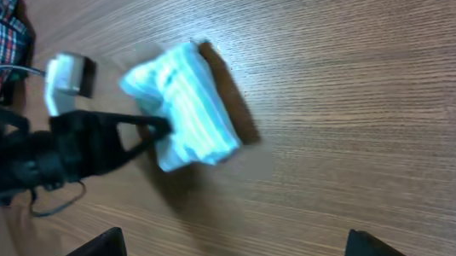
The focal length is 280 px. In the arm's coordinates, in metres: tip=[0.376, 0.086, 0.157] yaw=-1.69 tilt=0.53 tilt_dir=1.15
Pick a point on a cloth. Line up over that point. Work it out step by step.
Cloth: pixel (170, 83)
Going straight down, the gripper lands at: (339, 135)
Gap right in the picture ≈ -0.168 m
Gap up in the picture ≈ 0.039 m
Picture right, in the arm's axes = (cos(yaw), sin(yaw)) = (cos(-1.69), sin(-1.69)) = (-0.119, -0.993)
Picture up, in the arm's axes = (-sin(yaw), cos(yaw)) = (0.993, -0.119)
Move = gap right · picture right + gap up · picture up = -0.168 · (-0.119, -0.993) + 0.039 · (0.993, -0.119) = (0.059, 0.162) m
Target = tip + move = (0.376, 0.086) + (0.059, 0.162) = (0.435, 0.248) m
Length of the move = √(0.059² + 0.162²) = 0.172 m
Lined up before moving (within 0.02 m)? 0.172 ≥ 0.02, so no
